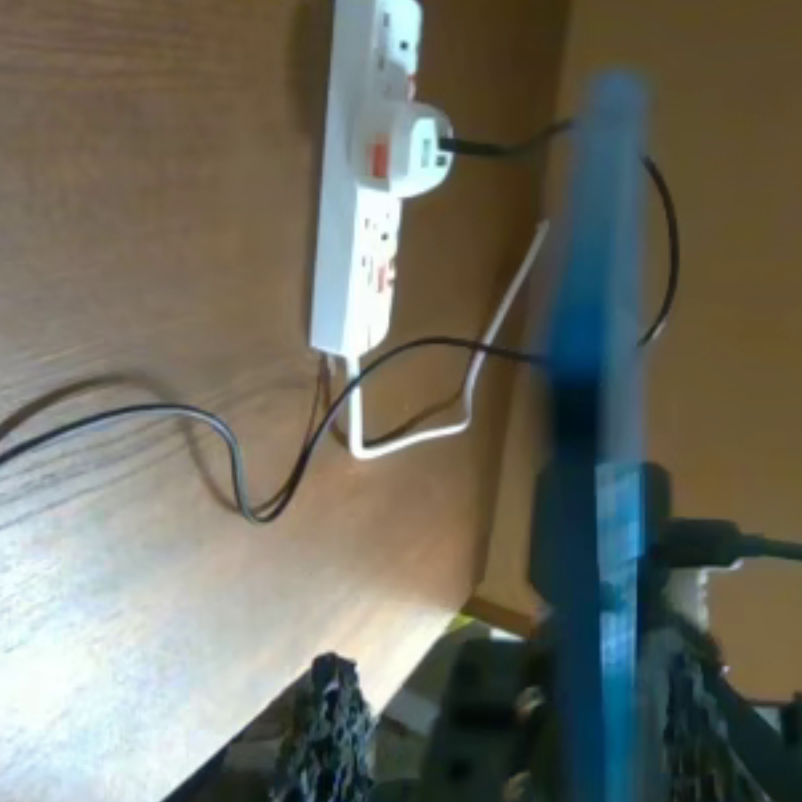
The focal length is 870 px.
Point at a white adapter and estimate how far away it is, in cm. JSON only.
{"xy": [385, 158], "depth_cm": 45.4}
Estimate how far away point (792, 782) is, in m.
0.067
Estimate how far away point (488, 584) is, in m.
1.011
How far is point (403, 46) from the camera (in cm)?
48.6
